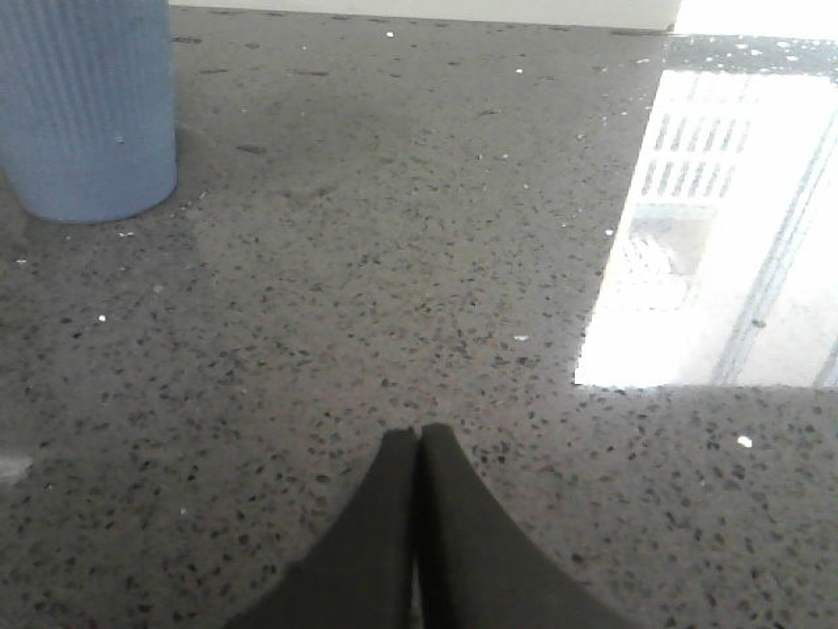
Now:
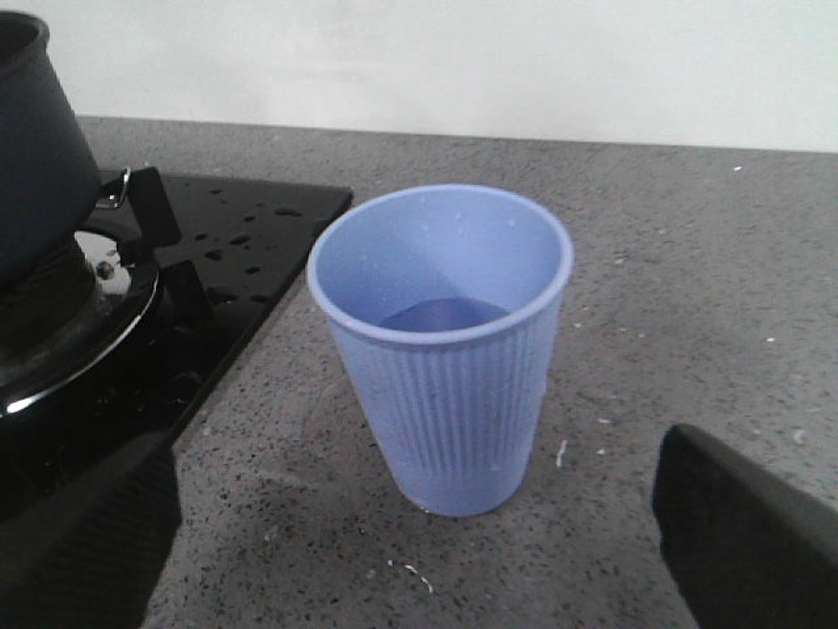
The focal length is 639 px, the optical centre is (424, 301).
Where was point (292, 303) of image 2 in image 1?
out of view
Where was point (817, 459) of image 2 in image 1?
[440, 168]
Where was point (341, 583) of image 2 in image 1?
out of view
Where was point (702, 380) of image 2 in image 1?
[352, 135]
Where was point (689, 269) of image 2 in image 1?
[351, 79]
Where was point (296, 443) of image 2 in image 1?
out of view
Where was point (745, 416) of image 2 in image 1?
[385, 151]
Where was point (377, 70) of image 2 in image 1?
out of view
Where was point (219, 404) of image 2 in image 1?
out of view
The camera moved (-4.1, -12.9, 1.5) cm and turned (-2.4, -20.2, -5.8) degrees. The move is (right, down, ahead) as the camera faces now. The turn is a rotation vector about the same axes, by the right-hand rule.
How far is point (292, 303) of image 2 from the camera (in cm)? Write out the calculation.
Same point in image 1: out of view, so can't triangulate
Depth by eye ~ 35.7 cm
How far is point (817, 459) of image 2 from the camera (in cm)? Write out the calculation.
Same point in image 1: (440, 168)
Lens distortion: small
Without the rotation = (440, 168) rotated by (2.4, 20.2, 5.8) degrees = (695, 142)
Parallax in y = 142 - 459 = -317 px
Pixels from centre = 142 - 301 = -159 px
Depth = (focal length * move down - pixels from centre * move ahead) / parallax = (639 * (-12.9) - (-159) * 1.5) / (-317) = (-8243.1 - (-238.5)) / (-317) = -8004.6 / (-317) = 25.3 cm
